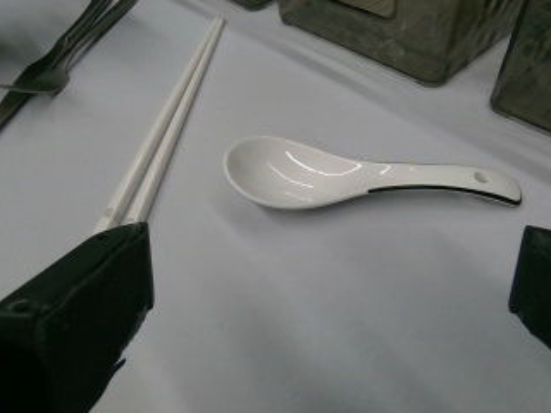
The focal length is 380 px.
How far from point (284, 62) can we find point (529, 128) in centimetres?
15.8

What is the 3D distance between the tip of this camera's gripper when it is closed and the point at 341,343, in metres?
0.05

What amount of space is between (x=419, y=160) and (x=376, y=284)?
73 mm

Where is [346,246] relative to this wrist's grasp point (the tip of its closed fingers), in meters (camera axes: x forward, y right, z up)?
(0.051, 0.017, -0.011)

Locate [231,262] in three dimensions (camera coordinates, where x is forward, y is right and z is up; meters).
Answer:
(0.168, -0.019, -0.025)

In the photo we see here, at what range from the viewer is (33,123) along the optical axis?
0.26 metres

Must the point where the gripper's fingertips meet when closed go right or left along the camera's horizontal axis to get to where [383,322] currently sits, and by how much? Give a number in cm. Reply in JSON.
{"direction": "right", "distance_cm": 2.7}

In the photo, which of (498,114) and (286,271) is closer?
(286,271)

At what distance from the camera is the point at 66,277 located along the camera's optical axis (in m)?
0.06

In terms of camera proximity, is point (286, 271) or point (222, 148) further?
point (222, 148)

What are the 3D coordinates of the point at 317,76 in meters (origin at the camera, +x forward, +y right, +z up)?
(0.246, 0.028, 0.086)

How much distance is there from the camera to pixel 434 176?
17.2cm

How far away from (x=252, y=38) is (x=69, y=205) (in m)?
0.18

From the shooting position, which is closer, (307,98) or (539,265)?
(539,265)

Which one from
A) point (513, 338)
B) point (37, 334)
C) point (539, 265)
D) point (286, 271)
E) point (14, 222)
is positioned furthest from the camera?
point (14, 222)

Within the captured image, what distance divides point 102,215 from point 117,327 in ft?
0.46

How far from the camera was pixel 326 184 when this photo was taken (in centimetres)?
18.2

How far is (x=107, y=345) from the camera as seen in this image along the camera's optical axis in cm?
6.9

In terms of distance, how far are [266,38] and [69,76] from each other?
15.5 cm

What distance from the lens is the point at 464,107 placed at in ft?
0.67

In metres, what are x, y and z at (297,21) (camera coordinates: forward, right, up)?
(0.284, 0.017, 0.141)

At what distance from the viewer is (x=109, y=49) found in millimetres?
317

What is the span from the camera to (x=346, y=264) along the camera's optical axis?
157mm

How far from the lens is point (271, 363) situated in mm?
137

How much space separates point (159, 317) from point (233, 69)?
182mm

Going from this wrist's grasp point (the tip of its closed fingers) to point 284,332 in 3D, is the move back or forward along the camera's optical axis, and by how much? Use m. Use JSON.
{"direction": "forward", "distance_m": 0.032}

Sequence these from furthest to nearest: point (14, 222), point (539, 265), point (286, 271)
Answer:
point (14, 222) > point (286, 271) > point (539, 265)
